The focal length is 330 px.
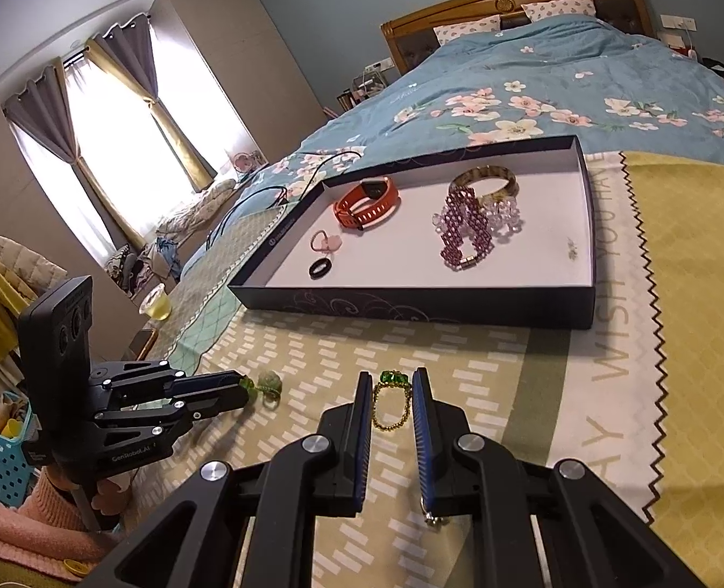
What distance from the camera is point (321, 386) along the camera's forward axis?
200 mm

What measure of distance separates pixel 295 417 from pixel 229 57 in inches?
110.29

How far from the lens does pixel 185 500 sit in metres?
0.05

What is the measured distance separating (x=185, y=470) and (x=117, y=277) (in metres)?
2.05

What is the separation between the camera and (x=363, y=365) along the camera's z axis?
0.20m

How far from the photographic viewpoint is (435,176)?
12.31 inches

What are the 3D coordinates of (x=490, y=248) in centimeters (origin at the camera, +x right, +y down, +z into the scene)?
(8.8, -3.2, 21.4)

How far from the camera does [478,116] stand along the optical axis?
542 mm

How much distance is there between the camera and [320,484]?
0.214ft

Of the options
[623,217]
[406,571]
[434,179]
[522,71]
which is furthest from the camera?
[522,71]

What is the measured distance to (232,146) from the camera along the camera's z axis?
2.44m

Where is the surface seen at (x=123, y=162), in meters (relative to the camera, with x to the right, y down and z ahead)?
(-1.786, -0.970, 1.829)

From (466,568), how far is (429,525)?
27 mm

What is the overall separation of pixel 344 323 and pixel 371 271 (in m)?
0.05

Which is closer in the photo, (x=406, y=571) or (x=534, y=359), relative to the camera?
(x=406, y=571)

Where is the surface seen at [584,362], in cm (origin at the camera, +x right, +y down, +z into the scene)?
(10.5, 3.2, 12.8)

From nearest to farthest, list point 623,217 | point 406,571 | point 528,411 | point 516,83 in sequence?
point 406,571 < point 528,411 < point 623,217 < point 516,83

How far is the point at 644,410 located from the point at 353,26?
281.3 cm

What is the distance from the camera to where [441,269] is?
0.730ft

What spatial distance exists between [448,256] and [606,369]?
13.3 cm

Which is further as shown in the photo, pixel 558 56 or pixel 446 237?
pixel 558 56

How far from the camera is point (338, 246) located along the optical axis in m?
0.31
